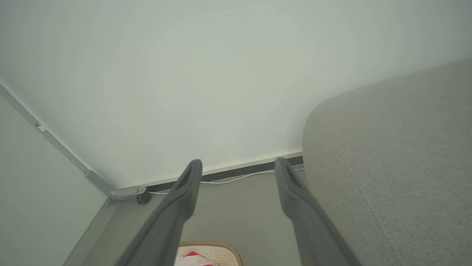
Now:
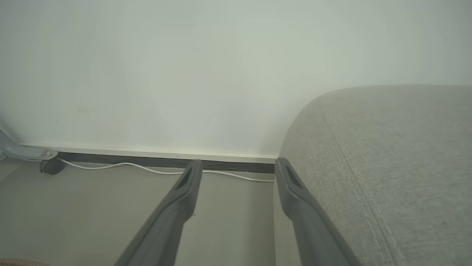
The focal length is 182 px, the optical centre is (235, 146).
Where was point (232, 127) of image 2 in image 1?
[265, 137]
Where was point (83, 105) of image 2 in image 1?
[162, 149]
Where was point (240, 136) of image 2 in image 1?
[272, 141]
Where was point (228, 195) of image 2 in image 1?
[275, 186]
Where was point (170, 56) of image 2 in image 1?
[216, 104]
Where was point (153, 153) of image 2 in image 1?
[213, 170]
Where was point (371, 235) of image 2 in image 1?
[342, 165]
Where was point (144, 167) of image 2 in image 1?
[209, 182]
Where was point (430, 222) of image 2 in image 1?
[360, 154]
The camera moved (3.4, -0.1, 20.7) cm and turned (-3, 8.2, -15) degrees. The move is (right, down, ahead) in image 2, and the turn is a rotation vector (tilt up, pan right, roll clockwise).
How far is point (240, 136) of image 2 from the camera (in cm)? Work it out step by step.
Match in image 1: (272, 141)
Lens distortion: small
With the camera's turn undone = (272, 141) rotated by (3, -8.2, 15) degrees = (247, 138)
Parallax in x = 247 - 240 = 7 px, too small to triangulate
Estimated depth ≈ 52.4 cm
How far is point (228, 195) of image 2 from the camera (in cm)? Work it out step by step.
Match in image 1: (275, 186)
Lens distortion: small
With the camera's turn undone = (275, 186) rotated by (3, -8.2, 15) degrees = (238, 181)
Parallax in y = 181 - 195 = -14 px
Pixels from centre = 181 - 146 = 35 px
Depth = (focal length * move down - pixels from centre * move ahead) / parallax = (182 * (-0.1) - 35 * 20.7) / (-14) = (-18.2 - 724.5) / (-14) = -742.7 / (-14) = 53.1 cm
